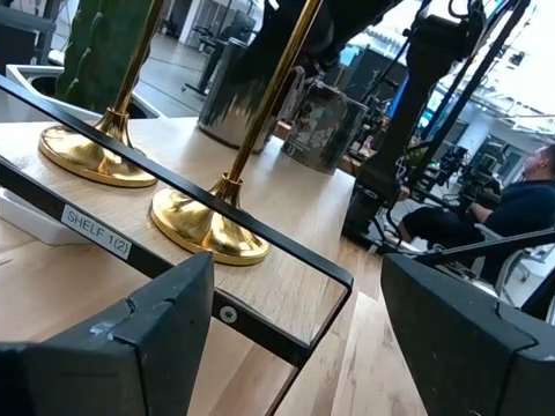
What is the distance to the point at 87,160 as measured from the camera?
193mm

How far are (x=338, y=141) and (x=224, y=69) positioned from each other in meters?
0.161

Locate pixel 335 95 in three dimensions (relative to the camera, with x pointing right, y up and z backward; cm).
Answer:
(6.7, 13.0, -43.4)

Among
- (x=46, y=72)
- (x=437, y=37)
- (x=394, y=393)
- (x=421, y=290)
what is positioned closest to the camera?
(x=421, y=290)

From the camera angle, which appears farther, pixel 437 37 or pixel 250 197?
pixel 437 37

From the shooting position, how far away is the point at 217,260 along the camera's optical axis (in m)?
0.179

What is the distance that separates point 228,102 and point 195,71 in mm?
4334

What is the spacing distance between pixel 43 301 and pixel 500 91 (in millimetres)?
3495

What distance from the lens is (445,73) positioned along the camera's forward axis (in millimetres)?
566

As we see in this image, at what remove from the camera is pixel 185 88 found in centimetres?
428.3

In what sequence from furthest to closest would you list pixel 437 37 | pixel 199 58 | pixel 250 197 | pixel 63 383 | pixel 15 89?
pixel 199 58, pixel 437 37, pixel 250 197, pixel 15 89, pixel 63 383

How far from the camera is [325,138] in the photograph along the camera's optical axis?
45.1cm

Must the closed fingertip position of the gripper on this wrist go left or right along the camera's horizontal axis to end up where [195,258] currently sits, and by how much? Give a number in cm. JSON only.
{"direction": "left", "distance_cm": 2.8}

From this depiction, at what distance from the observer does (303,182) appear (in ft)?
1.324

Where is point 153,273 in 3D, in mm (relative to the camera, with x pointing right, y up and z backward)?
(-54, -28, -160)

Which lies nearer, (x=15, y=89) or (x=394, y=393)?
(x=15, y=89)

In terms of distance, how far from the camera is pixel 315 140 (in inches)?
17.84

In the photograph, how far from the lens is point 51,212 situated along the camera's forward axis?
16.5 centimetres

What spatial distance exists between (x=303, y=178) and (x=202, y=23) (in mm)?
3868

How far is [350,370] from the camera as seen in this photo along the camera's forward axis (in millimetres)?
397

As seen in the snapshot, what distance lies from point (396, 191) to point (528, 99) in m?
2.940

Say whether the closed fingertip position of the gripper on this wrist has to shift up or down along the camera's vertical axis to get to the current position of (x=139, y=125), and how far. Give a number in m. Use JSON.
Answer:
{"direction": "up", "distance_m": 0.090}

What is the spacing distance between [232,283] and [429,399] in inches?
4.06

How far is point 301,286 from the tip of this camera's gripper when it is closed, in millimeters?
85

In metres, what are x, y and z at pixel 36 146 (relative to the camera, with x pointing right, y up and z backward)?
(-0.128, 0.033, -0.194)

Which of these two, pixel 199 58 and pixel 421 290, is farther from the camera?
pixel 199 58

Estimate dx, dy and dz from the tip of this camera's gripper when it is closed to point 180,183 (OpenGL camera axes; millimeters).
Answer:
(-46, 30, -40)
